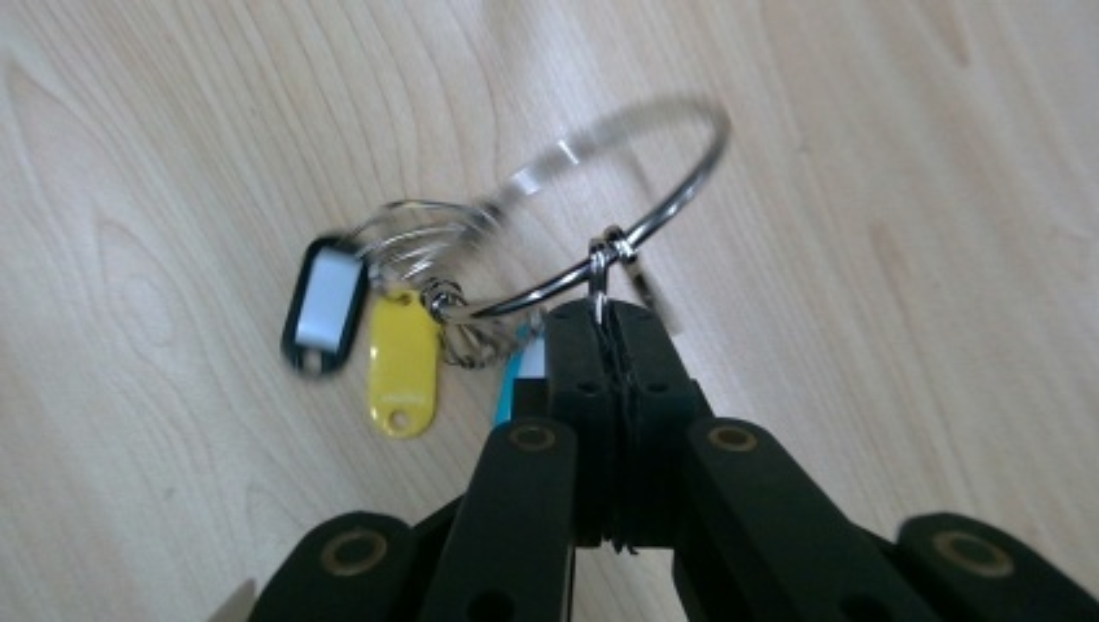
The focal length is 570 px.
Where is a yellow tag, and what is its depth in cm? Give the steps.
Location: (403, 371)
Endpoints: (400, 436), (408, 292)
Size in pixels = √((408 - 400)² + (436 - 292)²) = 144 px
True size ≈ 4.6 cm
Depth = focal length × true size / size in pixels = 570 × 4.6 / 144 = 18.2 cm
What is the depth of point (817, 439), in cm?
18.9
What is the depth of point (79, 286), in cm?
17.7
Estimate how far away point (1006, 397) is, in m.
0.191
